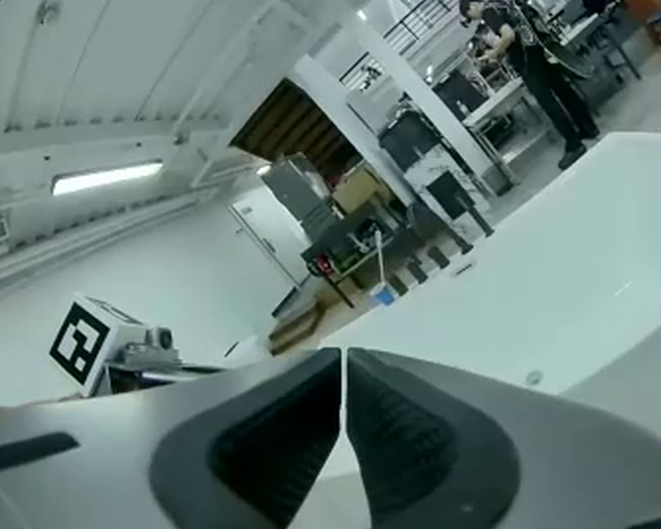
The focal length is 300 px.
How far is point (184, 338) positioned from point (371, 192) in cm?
279.9

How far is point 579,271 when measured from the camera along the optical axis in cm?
83.1

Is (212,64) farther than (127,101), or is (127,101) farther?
(212,64)

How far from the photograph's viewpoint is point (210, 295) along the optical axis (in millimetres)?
3994

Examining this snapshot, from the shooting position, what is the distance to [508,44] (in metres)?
1.64

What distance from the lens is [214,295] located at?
402.8 cm

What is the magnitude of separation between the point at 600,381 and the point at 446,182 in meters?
2.37

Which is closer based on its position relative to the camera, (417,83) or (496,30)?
(496,30)

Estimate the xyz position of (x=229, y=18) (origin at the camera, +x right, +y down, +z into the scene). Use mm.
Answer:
(-896, -2032, 1930)

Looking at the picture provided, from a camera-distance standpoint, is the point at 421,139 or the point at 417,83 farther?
the point at 421,139

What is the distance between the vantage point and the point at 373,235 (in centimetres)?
333.9

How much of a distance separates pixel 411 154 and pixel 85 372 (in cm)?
320.0

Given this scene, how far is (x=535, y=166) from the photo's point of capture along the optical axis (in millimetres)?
2351

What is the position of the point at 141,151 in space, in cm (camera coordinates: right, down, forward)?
(-201.9, -111.5, 270.4)

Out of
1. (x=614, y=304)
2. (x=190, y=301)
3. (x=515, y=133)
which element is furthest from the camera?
(x=190, y=301)

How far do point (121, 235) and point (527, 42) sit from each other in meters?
4.63

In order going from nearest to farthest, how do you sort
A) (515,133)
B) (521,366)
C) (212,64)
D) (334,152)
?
(521,366) → (212,64) → (515,133) → (334,152)

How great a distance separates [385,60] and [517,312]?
8.837 feet

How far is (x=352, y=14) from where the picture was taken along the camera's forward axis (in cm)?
237.3

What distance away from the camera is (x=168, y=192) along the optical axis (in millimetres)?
3762

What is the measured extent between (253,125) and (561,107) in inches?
143.81

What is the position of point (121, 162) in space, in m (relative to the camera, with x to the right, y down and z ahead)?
(-2.201, -0.968, 2.643)

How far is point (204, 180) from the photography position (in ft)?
13.33
